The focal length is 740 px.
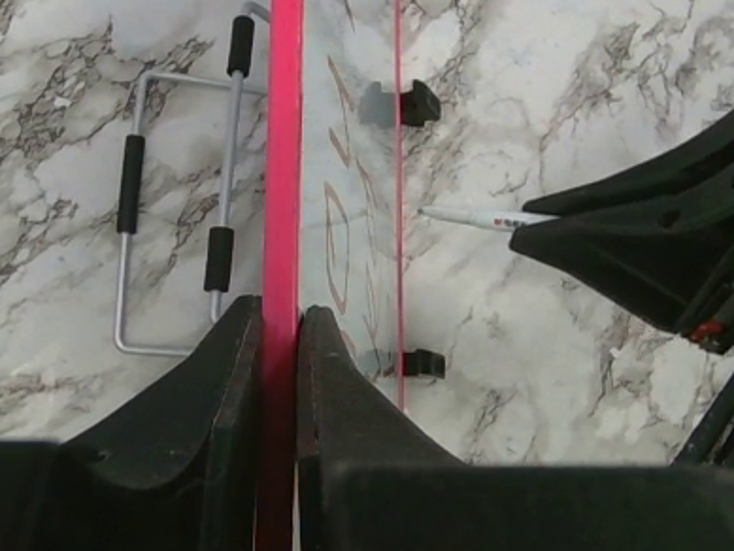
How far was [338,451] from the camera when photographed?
0.078 meters

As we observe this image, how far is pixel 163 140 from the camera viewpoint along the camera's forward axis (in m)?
0.393

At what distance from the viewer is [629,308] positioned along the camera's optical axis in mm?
335

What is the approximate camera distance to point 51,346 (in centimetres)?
35.6

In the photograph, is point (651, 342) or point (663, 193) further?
point (651, 342)

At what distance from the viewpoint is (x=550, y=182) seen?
480mm

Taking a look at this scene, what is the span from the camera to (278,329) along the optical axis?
12.5cm

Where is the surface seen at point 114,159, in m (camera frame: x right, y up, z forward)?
(-0.134, 0.062, 0.381)

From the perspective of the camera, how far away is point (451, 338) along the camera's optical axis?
17.17 inches

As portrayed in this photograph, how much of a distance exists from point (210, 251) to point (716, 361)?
0.338 m

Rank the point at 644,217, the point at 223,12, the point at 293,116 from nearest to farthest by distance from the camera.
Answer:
the point at 293,116, the point at 644,217, the point at 223,12

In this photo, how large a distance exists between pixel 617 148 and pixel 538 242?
20.3 cm

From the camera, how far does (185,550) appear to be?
5.0cm

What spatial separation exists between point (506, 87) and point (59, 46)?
10.81 inches

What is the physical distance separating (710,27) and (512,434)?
13.56 inches

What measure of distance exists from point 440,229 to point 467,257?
0.077 ft

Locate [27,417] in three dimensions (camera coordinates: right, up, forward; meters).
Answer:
(-0.163, -0.069, 0.347)

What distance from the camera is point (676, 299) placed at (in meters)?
0.317

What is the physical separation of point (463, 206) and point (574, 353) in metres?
0.113

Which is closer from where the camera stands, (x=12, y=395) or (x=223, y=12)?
(x=12, y=395)

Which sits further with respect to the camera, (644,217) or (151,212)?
(151,212)

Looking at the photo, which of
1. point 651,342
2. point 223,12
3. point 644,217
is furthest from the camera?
point 651,342

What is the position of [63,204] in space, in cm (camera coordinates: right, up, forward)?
(-15.6, 3.6, 36.8)
